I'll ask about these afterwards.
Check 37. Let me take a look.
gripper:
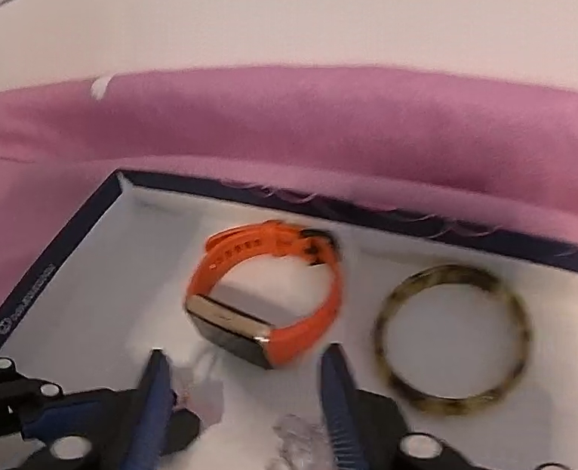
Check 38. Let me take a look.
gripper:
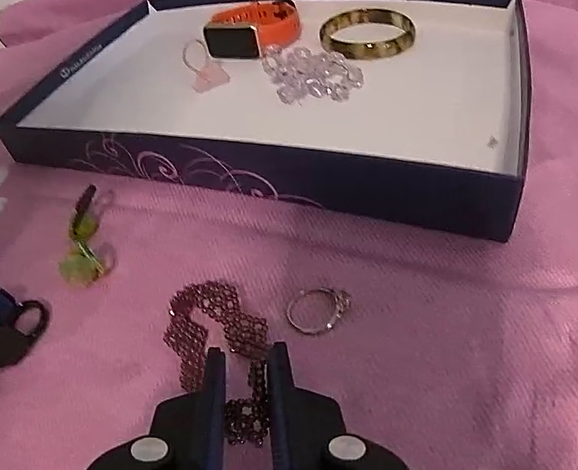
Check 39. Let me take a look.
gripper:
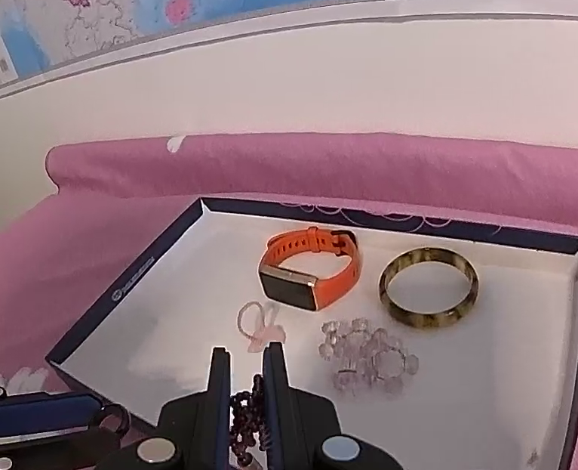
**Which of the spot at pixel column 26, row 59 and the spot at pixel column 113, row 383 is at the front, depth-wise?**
The spot at pixel column 113, row 383 is the nearer one.

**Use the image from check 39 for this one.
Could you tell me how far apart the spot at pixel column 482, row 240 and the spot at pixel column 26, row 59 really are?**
Around 60.5 cm.

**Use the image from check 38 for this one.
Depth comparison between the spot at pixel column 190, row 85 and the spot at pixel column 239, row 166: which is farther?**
The farther one is the spot at pixel column 190, row 85.

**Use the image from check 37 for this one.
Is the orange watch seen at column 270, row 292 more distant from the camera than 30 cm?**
no

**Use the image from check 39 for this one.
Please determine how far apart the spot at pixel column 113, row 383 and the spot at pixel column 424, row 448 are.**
About 19.5 cm, straight-line.

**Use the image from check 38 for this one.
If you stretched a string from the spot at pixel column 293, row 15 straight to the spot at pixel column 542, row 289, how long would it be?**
Close to 22.9 cm.

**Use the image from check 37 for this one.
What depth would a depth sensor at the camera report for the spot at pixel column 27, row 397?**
About 13.9 cm from the camera.

